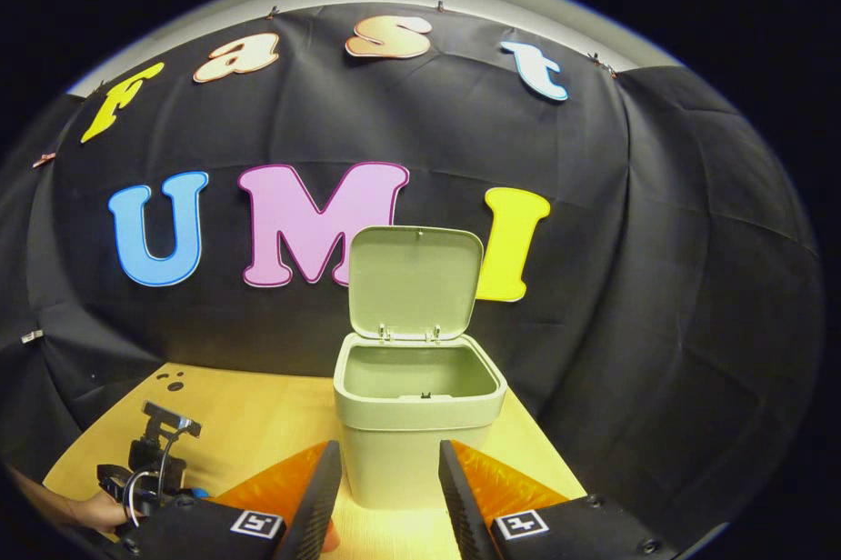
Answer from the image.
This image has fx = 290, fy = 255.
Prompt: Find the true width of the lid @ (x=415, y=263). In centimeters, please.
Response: Approx. 19.2 centimeters

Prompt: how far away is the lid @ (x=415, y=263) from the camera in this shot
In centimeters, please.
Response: Approx. 41.0 centimeters

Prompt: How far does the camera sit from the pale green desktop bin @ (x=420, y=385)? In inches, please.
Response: Approx. 20.9 inches

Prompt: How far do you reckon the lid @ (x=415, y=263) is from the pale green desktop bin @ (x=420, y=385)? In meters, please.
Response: Approx. 0.262 meters

